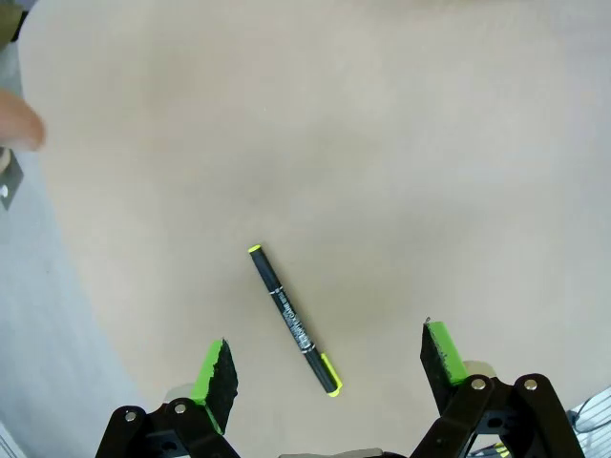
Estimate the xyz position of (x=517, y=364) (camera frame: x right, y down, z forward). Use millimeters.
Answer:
(178, 111, 234)

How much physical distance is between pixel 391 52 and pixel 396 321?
0.620 ft

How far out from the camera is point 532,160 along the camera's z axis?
0.20 metres

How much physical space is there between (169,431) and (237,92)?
8.23 inches

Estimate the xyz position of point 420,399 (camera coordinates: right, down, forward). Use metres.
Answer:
(0.097, 0.139, 0.252)

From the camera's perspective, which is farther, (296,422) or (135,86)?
(296,422)

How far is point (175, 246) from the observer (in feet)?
0.83

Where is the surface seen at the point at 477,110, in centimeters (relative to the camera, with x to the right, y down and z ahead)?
(11.7, -8.2, 20.3)

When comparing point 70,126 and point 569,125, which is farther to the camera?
point 70,126

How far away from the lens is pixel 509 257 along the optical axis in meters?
0.22

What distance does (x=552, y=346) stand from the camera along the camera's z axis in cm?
22.7

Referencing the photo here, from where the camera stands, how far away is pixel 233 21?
21.3 cm

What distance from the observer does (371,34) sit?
0.666 feet

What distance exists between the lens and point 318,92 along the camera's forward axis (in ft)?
0.71

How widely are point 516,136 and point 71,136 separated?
1.179 feet

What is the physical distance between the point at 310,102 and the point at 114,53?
0.17 metres

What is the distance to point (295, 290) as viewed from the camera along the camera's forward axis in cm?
24.7

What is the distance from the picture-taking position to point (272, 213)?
23.8 cm

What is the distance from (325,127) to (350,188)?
4.4cm
